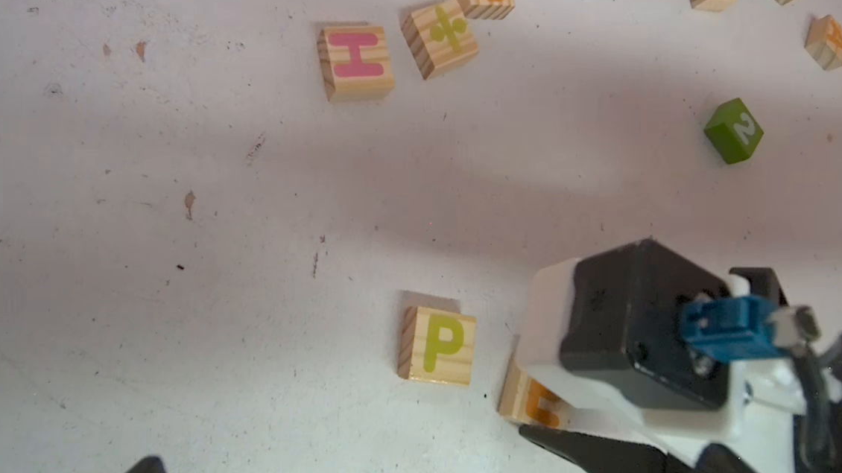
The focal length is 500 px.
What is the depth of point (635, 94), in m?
0.317
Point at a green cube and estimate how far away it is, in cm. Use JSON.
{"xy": [733, 131], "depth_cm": 32.6}
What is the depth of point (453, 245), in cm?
24.6
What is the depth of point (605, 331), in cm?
12.4
